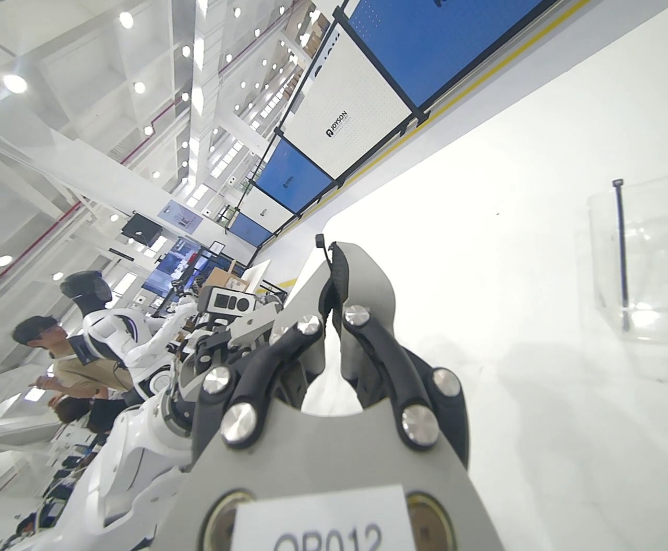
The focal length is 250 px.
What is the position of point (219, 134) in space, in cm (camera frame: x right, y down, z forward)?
(-301.9, -328.4, 588.6)

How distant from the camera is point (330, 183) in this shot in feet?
11.116

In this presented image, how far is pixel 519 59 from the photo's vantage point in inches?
59.03

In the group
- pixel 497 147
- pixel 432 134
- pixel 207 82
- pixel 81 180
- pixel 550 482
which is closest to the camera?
pixel 550 482

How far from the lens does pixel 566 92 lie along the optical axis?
0.951 ft

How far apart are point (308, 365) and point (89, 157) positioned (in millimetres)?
6177

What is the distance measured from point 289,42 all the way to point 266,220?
4.784 m

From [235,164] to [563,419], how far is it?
22.411 feet

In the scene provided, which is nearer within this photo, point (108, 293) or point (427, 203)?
point (427, 203)

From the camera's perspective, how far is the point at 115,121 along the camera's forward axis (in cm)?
492.0

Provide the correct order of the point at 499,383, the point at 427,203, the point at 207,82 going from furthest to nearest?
the point at 207,82 → the point at 427,203 → the point at 499,383

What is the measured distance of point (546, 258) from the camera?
213 millimetres

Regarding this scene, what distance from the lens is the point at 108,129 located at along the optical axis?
4838mm

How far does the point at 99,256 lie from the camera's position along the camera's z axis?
201.55 inches

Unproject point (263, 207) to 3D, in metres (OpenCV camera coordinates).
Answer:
(-1.366, -1.043, 4.295)

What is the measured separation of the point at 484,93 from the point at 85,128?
22.522 ft

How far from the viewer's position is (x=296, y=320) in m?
0.089

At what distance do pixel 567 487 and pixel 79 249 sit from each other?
7.500 metres

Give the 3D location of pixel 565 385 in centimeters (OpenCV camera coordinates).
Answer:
(15.4, 8.3, 16.0)

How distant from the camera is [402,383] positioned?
64 mm

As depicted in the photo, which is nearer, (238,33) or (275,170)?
(275,170)

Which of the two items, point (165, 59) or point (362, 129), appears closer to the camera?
point (362, 129)

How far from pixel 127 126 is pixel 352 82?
18.592 feet
